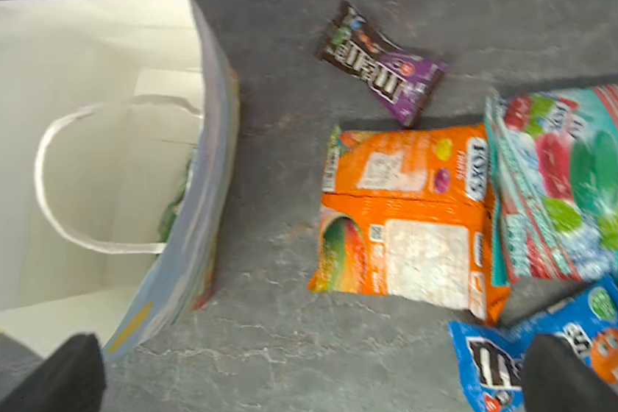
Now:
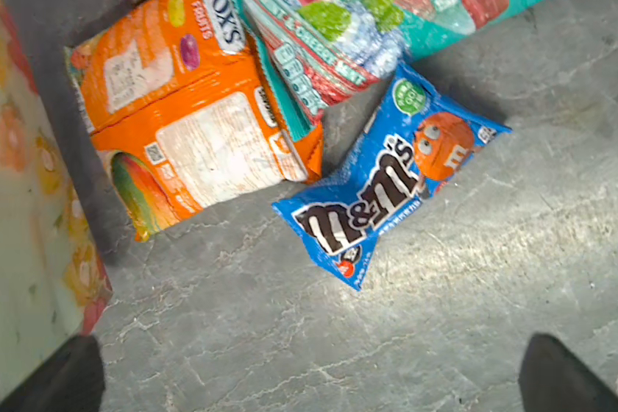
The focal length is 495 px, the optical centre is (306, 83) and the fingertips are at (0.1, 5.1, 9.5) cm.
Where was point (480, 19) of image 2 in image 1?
out of view
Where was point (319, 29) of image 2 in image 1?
[552, 219]
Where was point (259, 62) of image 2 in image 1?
[490, 216]
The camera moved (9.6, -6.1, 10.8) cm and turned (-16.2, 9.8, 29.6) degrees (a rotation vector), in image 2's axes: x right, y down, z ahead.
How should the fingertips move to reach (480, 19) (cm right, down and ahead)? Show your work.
In image 1: out of view, so can't triangulate
Depth by eye ≈ 22.8 cm
Right of the camera ≈ 8.0 cm
Down from the camera ≈ -2.7 cm
Offset = (right, down, depth) − fingertips = (8.0, -2.7, 22.8) − (0.1, 5.1, 9.5) = (7.9, -7.8, 13.3) cm
Between the fingers? no
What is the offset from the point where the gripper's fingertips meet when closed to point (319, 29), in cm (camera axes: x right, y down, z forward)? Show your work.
In image 1: (552, 219)
Lens distortion: small
Without the rotation = (552, 219) rotated by (16.2, -9.8, -29.6) degrees = (454, -30)
Disparity in x = 454 − 319 = 135 px
Pixels from centre = 454 − 306 = 148 px
Depth = (focal length × move right − pixels from centre × move ahead) ÷ disparity = (495 × 9.6 − 148 × 10.8) ÷ 135 = (4752 − 1598.4) ÷ 135 = 3153.6 ÷ 135 = 23.4 cm
Right of the camera = (x − centre x) × depth ÷ focal length = (319 − 306) × 23.4 ÷ 495 = 0.6 cm
Down from the camera = (y − centre y) × depth ÷ focal length = (29 − 83) × 23.4 ÷ 495 = -2.6 cm
Offset = (right, down, depth) − fingertips = (0.6, -2.6, 23.4) − (0.1, 5.1, 9.5) = (0.5, -7.7, 13.9) cm
Between the fingers? no
